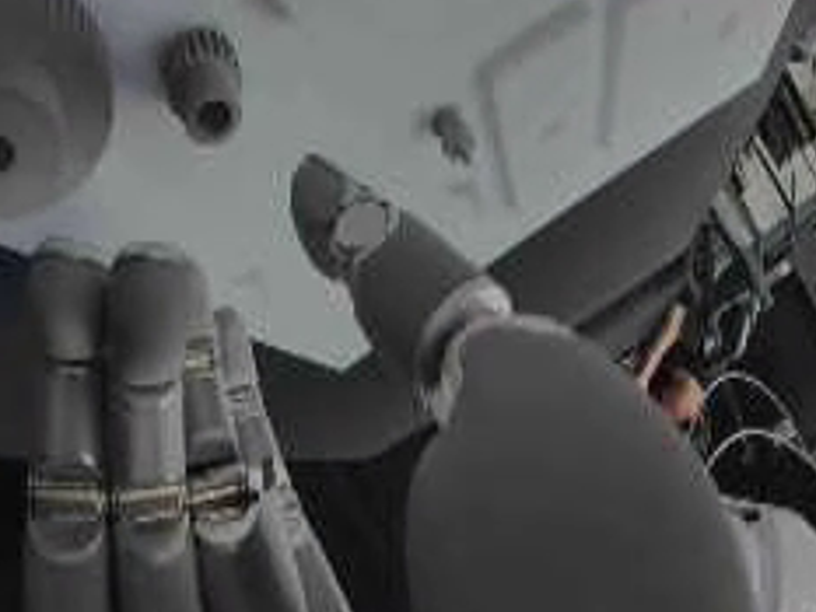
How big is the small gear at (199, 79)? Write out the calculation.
True size ≈ 2.5 cm
Edges: (199, 29), (199, 141)
Size in pixels = 141 − 29 = 112 px
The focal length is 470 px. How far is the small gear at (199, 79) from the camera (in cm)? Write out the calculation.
Distance = focal length × true size ÷ size in pixels = 470 × 2.5 ÷ 112 = 10.5 cm
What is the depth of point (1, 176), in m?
0.090
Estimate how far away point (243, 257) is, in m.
0.202
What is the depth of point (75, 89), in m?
0.091
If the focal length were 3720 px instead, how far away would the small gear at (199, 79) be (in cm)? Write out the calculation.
Distance = focal length × true size ÷ size in pixels = 3720 × 2.5 ÷ 112 = 83.0 cm
